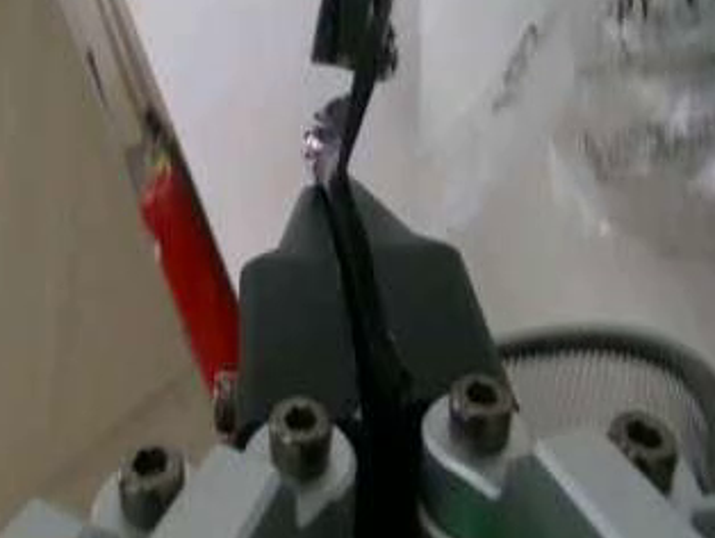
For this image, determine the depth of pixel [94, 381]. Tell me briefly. I'd say 222.0 centimetres.
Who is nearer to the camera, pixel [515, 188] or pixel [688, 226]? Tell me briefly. Pixel [688, 226], by the look of it.
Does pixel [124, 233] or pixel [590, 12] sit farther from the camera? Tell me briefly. Pixel [124, 233] is further.
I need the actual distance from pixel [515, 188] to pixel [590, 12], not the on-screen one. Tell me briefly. Best guess: 16.3 centimetres.
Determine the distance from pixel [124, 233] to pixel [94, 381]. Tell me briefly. Roughly 36.8 centimetres.
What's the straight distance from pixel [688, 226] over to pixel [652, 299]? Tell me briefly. Estimated: 10.1 centimetres.
